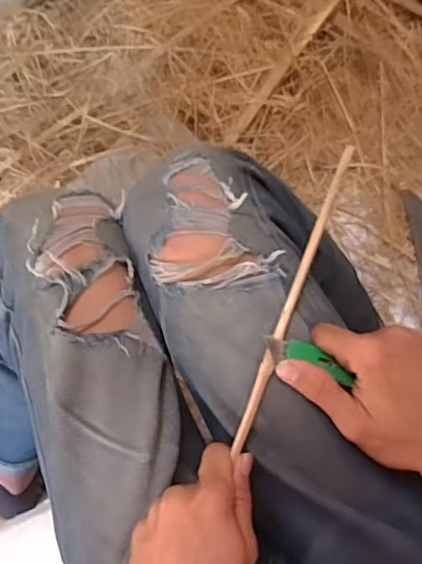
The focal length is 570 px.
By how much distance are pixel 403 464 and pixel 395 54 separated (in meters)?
0.801

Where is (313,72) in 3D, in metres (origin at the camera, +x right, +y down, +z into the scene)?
(0.167, -0.336, 0.950)

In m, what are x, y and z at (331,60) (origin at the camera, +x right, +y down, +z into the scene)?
(0.197, -0.356, 0.953)

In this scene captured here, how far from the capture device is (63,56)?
999 millimetres

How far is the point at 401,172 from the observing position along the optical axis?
0.955 metres

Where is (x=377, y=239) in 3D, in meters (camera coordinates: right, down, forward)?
(0.266, -0.066, 0.921)

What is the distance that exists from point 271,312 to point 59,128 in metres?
0.659

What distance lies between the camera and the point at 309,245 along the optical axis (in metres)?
0.425

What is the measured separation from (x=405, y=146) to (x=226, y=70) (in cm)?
32.0

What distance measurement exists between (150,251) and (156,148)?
0.517m

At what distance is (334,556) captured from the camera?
423 mm

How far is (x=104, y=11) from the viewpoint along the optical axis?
1006 mm

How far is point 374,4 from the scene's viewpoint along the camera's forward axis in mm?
960

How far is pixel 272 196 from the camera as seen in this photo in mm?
460

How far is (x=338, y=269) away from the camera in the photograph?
0.571 m

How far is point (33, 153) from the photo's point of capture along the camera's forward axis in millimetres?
932

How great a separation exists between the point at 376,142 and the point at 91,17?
0.524 metres
